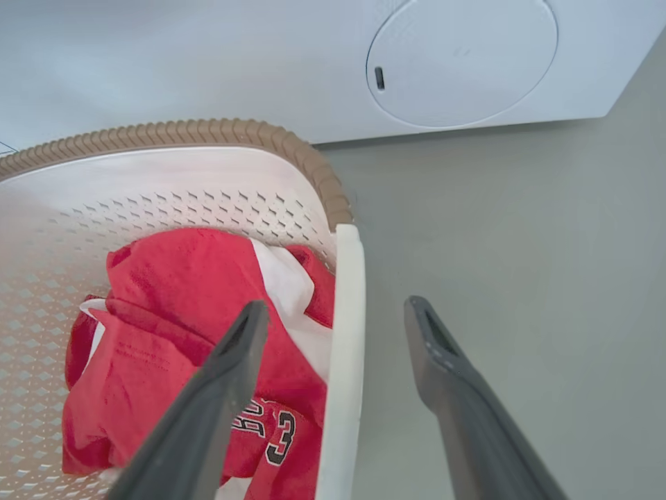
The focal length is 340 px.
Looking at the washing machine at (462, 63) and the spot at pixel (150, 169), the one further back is the spot at pixel (150, 169).
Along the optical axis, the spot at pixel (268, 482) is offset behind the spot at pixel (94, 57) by 0.03 m.
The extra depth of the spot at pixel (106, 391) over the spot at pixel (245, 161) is 0.04 m.
